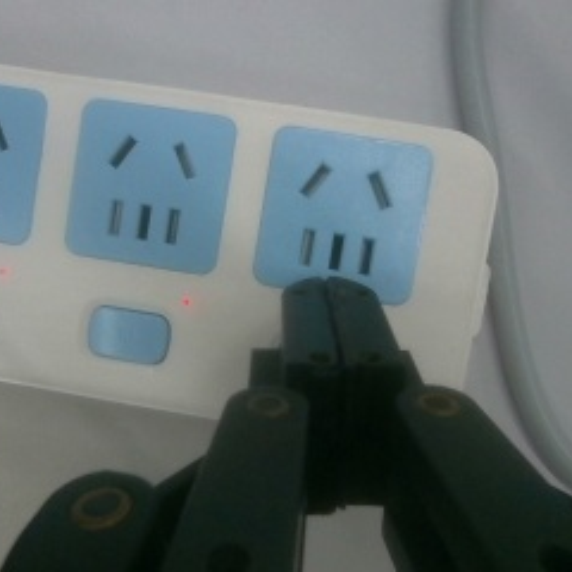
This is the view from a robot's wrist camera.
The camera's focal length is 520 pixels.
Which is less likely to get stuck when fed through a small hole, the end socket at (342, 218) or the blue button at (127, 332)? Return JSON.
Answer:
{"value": "the blue button"}
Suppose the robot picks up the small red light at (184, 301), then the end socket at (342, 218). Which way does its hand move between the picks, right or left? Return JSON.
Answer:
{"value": "right"}
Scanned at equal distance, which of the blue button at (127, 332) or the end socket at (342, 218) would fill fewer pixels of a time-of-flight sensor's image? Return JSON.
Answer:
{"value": "the blue button"}
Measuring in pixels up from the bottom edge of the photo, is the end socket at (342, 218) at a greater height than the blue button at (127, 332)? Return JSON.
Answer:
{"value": "yes"}
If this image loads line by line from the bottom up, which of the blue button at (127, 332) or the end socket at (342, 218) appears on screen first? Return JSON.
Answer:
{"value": "the blue button"}
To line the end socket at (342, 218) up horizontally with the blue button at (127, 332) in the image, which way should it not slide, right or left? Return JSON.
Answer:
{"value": "right"}
